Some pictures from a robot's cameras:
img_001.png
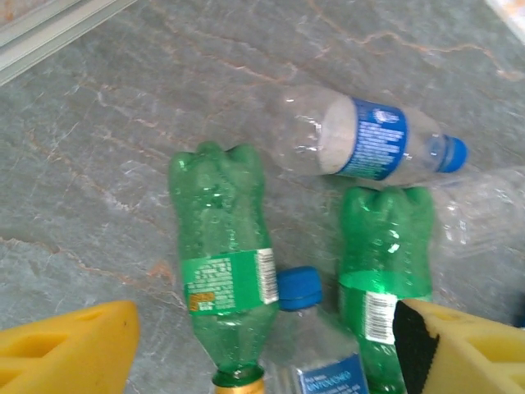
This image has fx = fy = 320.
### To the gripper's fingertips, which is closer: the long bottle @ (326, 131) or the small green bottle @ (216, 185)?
the small green bottle

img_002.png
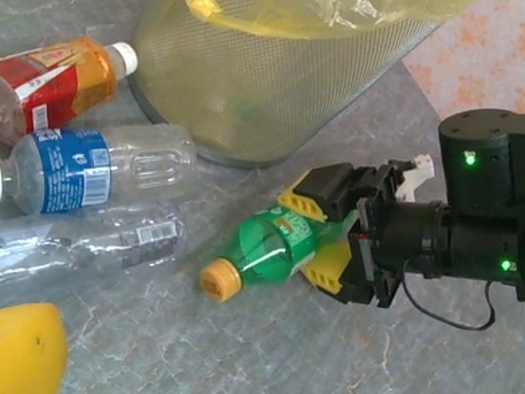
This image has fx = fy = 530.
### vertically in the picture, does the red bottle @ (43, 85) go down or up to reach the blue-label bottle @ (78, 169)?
down

